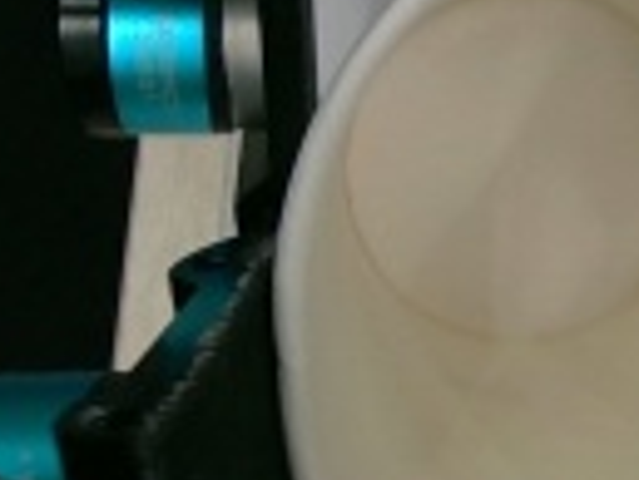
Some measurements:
Q: So is the point at <497, 86> further from the camera than 70 mm, would you say?
A: yes
Q: What's the camera-distance offset of the point at <562, 116> beyond the point at <309, 309>? Answer in mm. Just the number.
A: 41
Q: How far off is the point at <478, 383> from whoever took this picture? Answer in mm. Just the number.
A: 126
Q: the depth at the point at <601, 205>? Answer in mm. Just the number.
A: 132
Q: Tell me how far into the scene the point at <542, 111> sits, measured from the camera. Answer in mm. Just the number.
A: 128
Q: the point at <423, 428> further than 62 mm from cam
A: yes
